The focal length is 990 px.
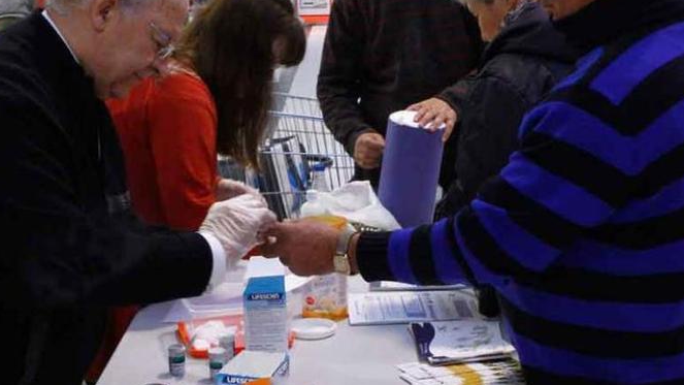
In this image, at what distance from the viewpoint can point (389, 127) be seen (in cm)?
264

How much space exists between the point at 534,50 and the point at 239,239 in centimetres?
81

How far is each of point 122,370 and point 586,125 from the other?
1147 mm

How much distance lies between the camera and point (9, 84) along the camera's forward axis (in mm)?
1675

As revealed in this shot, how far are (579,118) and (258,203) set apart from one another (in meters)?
0.89

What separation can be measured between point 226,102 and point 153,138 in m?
0.26

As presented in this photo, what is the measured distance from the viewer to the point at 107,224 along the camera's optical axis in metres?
1.79

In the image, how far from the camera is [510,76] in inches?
89.4

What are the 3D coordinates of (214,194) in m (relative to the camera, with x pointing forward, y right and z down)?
(2.61, -0.34, 0.01)

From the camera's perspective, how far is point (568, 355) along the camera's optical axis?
1654 mm

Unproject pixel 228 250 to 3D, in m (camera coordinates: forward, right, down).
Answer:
(2.06, -0.24, 0.12)

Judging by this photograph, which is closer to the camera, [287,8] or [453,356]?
[453,356]

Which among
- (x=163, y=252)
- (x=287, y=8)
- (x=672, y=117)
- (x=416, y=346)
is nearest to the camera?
(x=672, y=117)

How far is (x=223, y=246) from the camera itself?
80.3 inches

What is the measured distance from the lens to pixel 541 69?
2275 mm

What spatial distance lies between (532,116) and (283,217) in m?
2.25

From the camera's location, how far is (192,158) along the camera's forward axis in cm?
252

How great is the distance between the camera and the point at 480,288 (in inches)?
94.8

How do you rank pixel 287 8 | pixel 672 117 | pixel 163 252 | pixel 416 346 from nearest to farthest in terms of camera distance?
1. pixel 672 117
2. pixel 163 252
3. pixel 416 346
4. pixel 287 8

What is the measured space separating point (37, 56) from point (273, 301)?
68 cm

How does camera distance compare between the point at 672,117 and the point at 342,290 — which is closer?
the point at 672,117

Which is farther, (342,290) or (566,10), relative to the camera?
(342,290)

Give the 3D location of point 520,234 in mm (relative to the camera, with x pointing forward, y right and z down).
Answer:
(1583, 284, 67)
